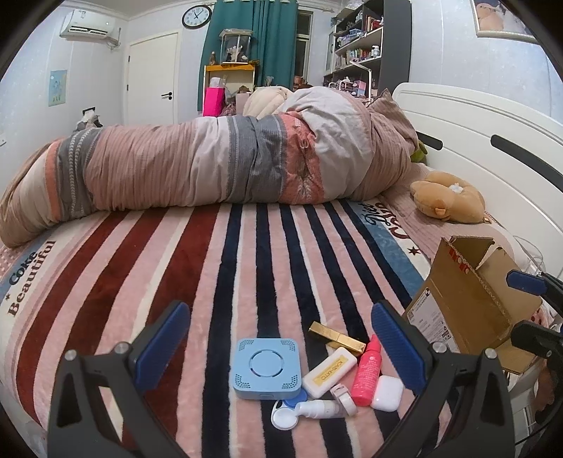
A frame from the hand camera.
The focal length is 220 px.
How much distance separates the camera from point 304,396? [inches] Approximately 8.2 inches.
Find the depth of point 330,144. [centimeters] About 51.7 centimeters from the camera.
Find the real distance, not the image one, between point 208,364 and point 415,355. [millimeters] About 260 millimeters apart.
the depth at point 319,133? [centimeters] Its depth is about 51.9 centimeters.
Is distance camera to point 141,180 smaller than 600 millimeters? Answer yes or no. Yes.
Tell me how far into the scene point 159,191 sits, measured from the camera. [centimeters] 48.3 centimeters, roughly.
